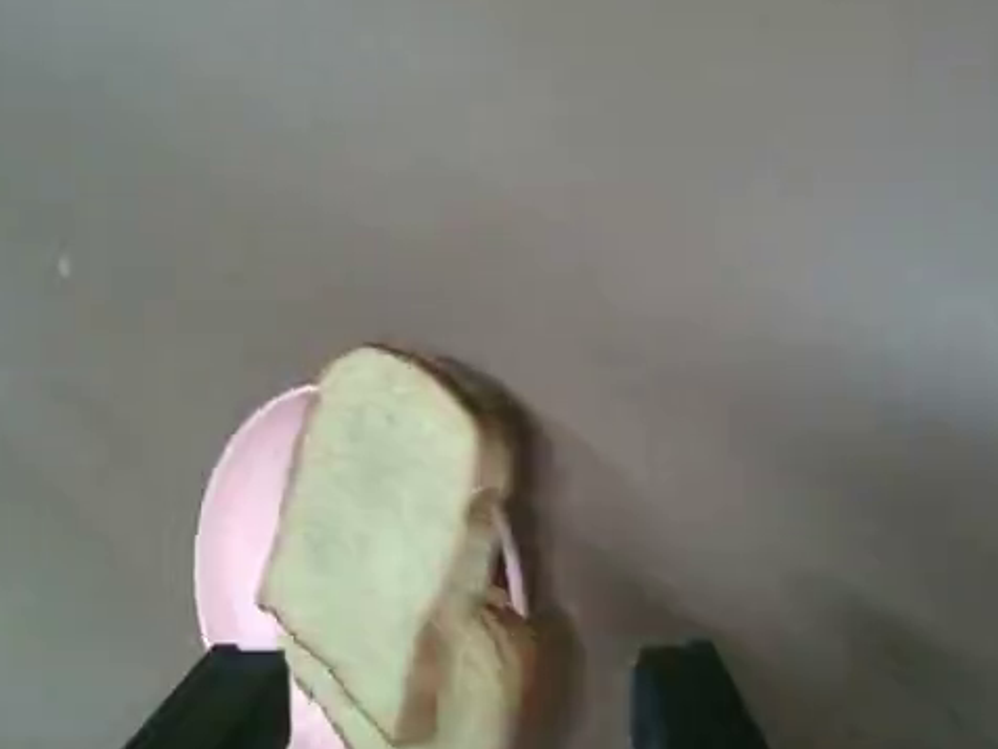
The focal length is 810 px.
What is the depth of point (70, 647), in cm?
53.2
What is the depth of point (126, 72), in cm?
49.7
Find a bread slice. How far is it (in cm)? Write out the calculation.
Pixel: (401, 473)
Opposite edges: (347, 691), (431, 366)
Size in the image = √((431 - 347)² + (691 - 366)²) = 336 px
Physical size ≈ 14.2 cm
Distance = focal length × physical size / size in the image = 810 × 14.2 / 336 = 34.2 cm
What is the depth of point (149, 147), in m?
0.487
